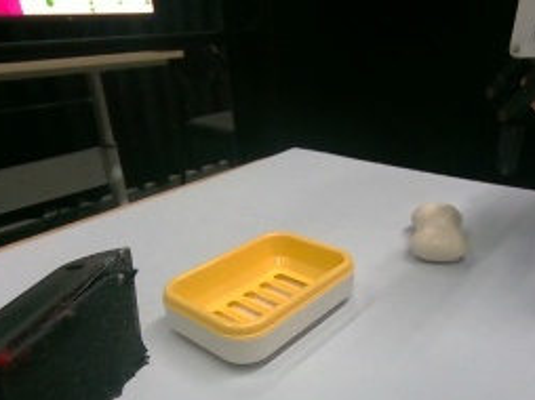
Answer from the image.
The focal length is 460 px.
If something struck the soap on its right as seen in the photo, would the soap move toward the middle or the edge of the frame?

The middle

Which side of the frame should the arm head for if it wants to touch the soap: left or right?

Right

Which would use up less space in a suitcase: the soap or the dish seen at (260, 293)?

The soap

